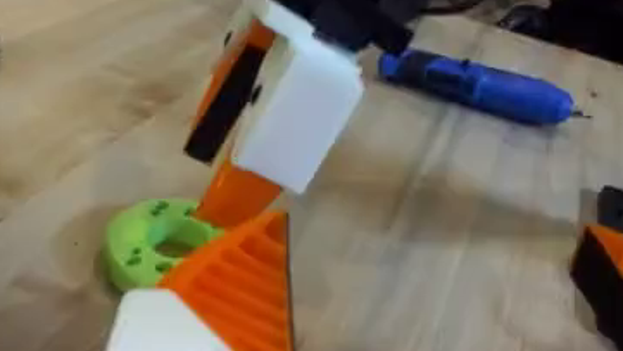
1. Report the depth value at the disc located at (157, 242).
around 40.2 cm
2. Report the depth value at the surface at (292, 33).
around 26.7 cm
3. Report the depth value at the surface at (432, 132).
around 62.6 cm
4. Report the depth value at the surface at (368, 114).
around 62.7 cm
